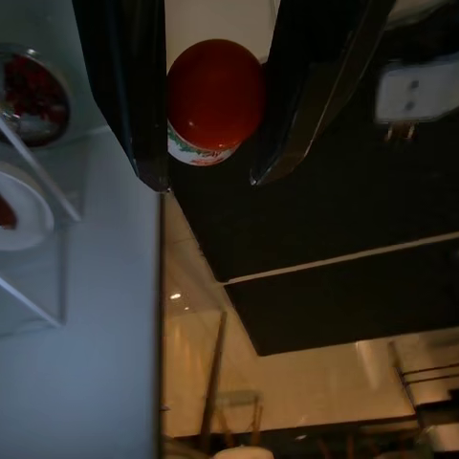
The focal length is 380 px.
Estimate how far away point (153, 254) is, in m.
0.515
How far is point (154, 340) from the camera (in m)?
0.449
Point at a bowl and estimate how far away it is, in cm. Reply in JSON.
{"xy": [16, 84], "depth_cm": 55.3}
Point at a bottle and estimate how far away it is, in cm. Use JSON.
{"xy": [213, 97], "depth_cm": 8.1}
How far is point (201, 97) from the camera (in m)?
0.081
